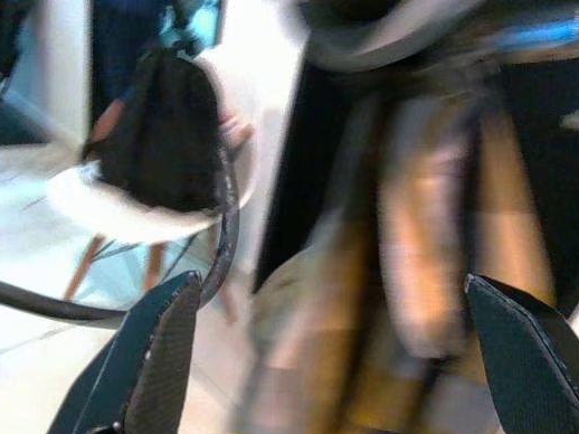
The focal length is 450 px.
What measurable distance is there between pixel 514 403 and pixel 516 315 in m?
0.017

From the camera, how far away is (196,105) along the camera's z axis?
1000 millimetres

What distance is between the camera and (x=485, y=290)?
10.4 centimetres

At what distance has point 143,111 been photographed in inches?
39.54

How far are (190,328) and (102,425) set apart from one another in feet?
0.127

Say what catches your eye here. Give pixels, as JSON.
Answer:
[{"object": "blurred shirt", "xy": [409, 289]}]

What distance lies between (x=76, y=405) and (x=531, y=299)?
0.089 meters

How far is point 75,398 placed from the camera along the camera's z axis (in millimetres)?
72

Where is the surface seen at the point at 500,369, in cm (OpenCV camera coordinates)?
(4.5, 3.3, 9.4)

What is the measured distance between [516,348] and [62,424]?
0.083 m

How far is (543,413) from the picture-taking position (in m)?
0.078

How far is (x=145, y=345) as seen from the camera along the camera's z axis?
0.260ft

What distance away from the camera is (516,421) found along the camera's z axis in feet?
0.284

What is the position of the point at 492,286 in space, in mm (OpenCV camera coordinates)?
(47, 16, 103)

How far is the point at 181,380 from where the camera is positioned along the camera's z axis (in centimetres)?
9.3
